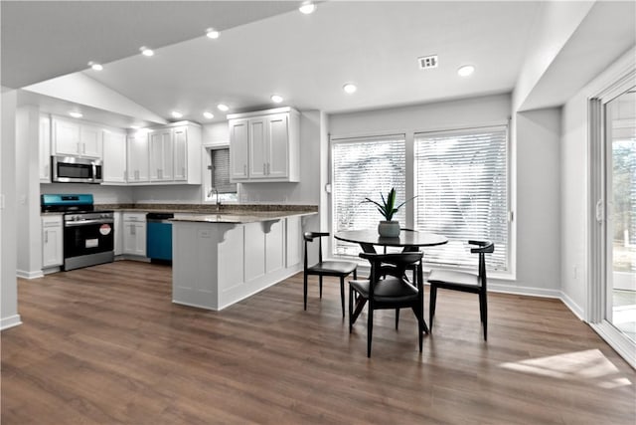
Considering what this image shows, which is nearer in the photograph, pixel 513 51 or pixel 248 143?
pixel 513 51

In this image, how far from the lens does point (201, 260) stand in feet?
11.0

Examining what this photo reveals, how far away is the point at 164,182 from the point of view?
230 inches

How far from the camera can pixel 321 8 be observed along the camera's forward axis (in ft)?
9.50

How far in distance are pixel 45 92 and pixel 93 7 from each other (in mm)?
3198

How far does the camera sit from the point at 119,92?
498cm

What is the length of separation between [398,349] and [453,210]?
8.28 ft

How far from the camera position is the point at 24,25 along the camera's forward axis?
199cm

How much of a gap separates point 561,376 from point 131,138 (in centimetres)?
701

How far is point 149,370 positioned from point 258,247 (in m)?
1.98

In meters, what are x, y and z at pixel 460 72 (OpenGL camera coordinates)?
(1.60, 1.58, -3.54)

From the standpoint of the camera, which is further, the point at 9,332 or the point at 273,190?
the point at 273,190

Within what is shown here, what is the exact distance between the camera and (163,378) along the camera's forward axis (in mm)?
2010

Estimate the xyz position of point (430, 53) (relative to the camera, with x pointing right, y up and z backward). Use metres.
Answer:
(1.18, 1.67, -3.30)

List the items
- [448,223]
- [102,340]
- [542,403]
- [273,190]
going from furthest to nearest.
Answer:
[273,190], [448,223], [102,340], [542,403]

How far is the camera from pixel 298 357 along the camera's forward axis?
2281mm

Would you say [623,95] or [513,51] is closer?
[623,95]

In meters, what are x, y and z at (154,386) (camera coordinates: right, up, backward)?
(-1.00, -1.06, -1.92)

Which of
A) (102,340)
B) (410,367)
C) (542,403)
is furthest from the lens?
(102,340)

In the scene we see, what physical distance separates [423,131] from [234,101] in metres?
2.84

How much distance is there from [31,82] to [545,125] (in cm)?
523

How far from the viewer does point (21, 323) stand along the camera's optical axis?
9.46 ft

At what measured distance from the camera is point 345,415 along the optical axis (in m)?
1.66
